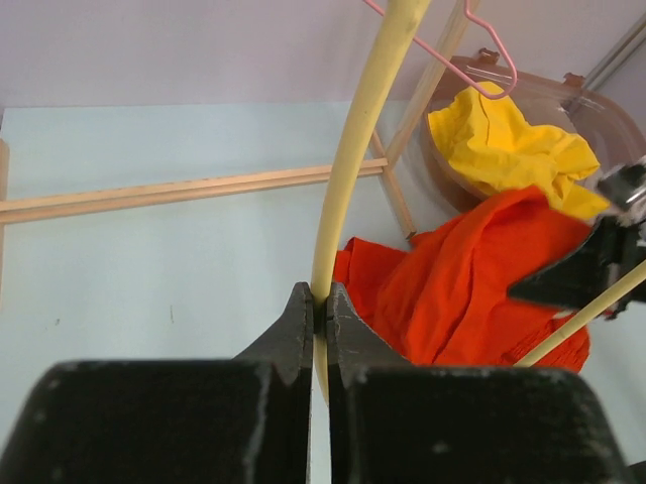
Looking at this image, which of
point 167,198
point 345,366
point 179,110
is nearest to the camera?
point 345,366

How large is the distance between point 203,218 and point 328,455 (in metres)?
0.380

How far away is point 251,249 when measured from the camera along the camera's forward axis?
600mm

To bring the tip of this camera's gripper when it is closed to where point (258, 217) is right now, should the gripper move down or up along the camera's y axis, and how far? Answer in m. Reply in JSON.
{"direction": "up", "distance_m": 0.062}

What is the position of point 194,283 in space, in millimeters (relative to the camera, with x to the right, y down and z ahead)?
(-188, 55, 561)

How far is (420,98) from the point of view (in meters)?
0.560

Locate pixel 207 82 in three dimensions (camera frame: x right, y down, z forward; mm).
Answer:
(-204, -279, 672)

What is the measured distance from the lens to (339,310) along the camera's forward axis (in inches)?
4.45

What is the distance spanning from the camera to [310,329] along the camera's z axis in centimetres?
10.1

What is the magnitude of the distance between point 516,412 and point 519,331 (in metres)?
0.437

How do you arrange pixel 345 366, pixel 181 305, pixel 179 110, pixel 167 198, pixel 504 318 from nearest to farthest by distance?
pixel 345 366
pixel 504 318
pixel 181 305
pixel 167 198
pixel 179 110

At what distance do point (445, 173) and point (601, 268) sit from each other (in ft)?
1.088

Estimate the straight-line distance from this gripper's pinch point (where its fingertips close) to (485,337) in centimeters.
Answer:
34.5

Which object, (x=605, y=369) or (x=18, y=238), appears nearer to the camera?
(x=18, y=238)

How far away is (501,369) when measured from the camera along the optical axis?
0.114ft

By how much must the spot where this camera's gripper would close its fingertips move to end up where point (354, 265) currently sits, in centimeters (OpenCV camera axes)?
(4.4, 1.3, 44.4)

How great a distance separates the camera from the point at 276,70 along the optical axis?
0.678m

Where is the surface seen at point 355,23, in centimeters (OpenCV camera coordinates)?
(4.7, -35.6, 63.0)

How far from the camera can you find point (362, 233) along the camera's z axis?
64.7 cm

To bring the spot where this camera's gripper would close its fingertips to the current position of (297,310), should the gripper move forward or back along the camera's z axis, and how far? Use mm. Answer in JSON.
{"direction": "back", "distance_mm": 36}

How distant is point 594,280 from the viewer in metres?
0.389

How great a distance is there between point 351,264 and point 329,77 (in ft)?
1.178

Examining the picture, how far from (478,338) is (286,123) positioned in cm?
50.1

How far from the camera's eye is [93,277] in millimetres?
539

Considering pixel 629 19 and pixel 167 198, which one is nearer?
pixel 167 198

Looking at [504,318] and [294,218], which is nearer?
[504,318]

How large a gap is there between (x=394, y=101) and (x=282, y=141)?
0.259 metres
